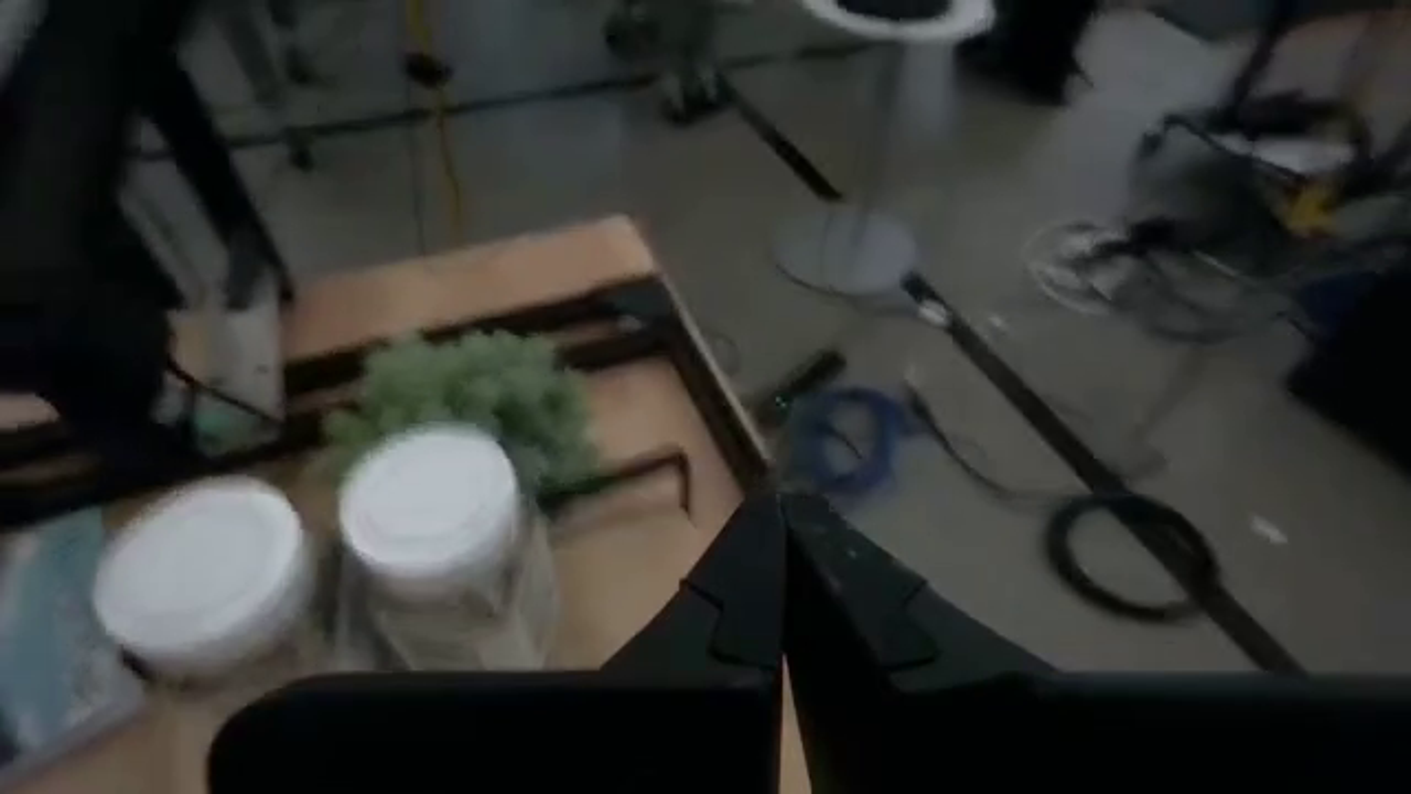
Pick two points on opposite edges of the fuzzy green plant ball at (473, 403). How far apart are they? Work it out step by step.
Real size ≈ 11.9 cm
Edge pixels: (359, 386), (585, 421)
Size in the image = √((585 − 359)² + (421 − 386)²) = 229 px
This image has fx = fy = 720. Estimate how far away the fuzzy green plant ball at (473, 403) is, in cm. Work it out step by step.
Distance from the camera = focal length × real size ÷ size in the image = 720 × 11.9 ÷ 229 = 37.4 cm
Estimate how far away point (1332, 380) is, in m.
1.556
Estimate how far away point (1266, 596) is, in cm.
131.0
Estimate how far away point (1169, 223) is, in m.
2.002
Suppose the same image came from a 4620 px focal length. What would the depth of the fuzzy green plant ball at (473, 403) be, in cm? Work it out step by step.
Distance from the camera = focal length × real size ÷ size in the image = 4620 × 11.9 ÷ 229 = 240.1 cm
